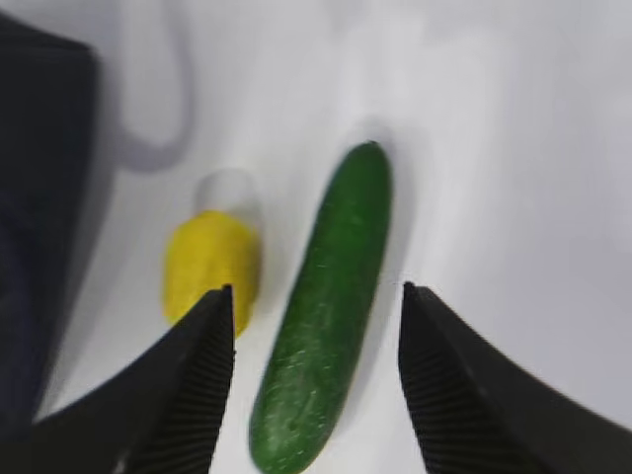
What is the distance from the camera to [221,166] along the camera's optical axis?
318 millimetres

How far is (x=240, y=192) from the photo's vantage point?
0.315 meters

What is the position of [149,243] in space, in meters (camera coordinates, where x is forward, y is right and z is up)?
(0.321, -0.111, -0.016)

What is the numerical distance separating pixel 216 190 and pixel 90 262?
104 millimetres

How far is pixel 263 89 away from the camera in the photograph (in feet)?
1.048

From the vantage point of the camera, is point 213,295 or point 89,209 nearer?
point 213,295

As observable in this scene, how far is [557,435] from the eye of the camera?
0.206ft

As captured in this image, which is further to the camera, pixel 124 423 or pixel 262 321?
pixel 262 321

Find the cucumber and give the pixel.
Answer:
(325,307)

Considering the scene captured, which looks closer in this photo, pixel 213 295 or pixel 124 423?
pixel 124 423

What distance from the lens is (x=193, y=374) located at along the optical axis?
0.087 m

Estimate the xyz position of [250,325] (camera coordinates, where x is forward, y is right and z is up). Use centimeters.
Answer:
(30.9, -4.3, -6.8)

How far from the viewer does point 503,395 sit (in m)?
0.074

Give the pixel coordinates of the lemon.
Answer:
[209,261]

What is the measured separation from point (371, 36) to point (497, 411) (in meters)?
0.278

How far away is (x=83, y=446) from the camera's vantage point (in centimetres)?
6.0

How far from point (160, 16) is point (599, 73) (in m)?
0.283

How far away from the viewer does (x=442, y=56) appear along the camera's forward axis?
29.8 centimetres

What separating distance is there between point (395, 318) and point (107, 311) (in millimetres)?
191
